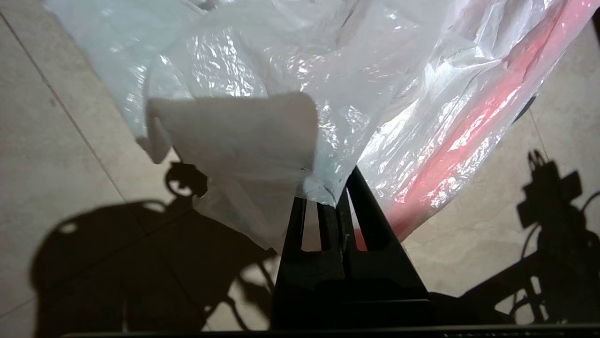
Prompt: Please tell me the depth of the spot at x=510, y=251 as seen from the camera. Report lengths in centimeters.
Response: 52.1cm

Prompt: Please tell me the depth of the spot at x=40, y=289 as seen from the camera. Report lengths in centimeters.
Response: 37.6cm

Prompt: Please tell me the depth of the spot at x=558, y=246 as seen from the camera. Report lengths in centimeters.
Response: 54.2cm

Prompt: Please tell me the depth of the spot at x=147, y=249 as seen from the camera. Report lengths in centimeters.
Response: 39.8cm

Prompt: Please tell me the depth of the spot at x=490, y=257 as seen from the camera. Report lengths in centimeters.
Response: 51.3cm

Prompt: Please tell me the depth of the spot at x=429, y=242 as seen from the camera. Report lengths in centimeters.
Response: 48.6cm

